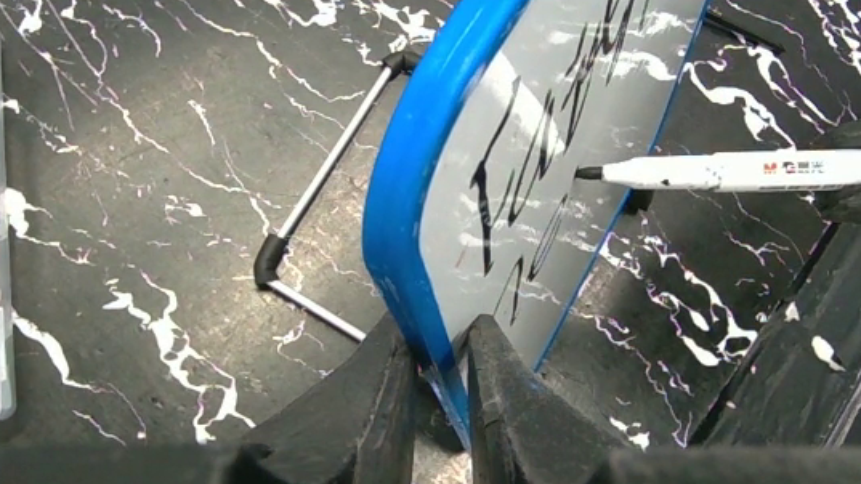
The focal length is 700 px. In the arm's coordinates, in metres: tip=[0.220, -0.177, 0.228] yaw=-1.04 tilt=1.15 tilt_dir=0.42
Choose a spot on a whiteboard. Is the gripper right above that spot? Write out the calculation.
Whiteboard: at (541, 88)
Going straight down, the gripper lands at: (439, 322)
Offset right in the picture ≈ 0.003 m
Offset up in the picture ≈ 0.029 m
Picture right, in the arm's axes = (cos(yaw), sin(yaw)) = (cos(-1.04), sin(-1.04)) = (0.506, -0.862)
Picture up, in the arm's axes = (-sin(yaw), cos(yaw)) = (0.862, 0.506)
Move = offset right × picture right + offset up × picture up = 0.003 × (0.506, -0.862) + 0.029 × (0.862, 0.506) = (0.027, 0.012) m
Goal = tip + move = (0.220, -0.177) + (0.027, 0.012) = (0.247, -0.165) m
Length of the move = √(0.027² + 0.012²) = 0.030 m
Lined up (within 0.02 m)? 0.030 ≥ 0.02, so no
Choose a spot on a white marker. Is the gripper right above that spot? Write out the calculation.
White marker: at (786, 169)
Going straight down, the gripper lands at: (439, 322)
Offset right in the picture ≈ 0.088 m
Offset up in the picture ≈ 0.041 m
Picture right, in the arm's axes = (cos(yaw), sin(yaw)) = (cos(-1.04), sin(-1.04)) = (0.506, -0.862)
Picture up, in the arm's axes = (-sin(yaw), cos(yaw)) = (0.862, 0.506)
Move = offset right × picture right + offset up × picture up = 0.088 × (0.506, -0.862) + 0.041 × (0.862, 0.506) = (0.080, -0.055) m
Goal = tip + move = (0.220, -0.177) + (0.080, -0.055) = (0.300, -0.232) m
Length of the move = √(0.080² + (-0.055)²) = 0.097 m
Lined up (within 0.02 m)? 0.097 ≥ 0.02, so no
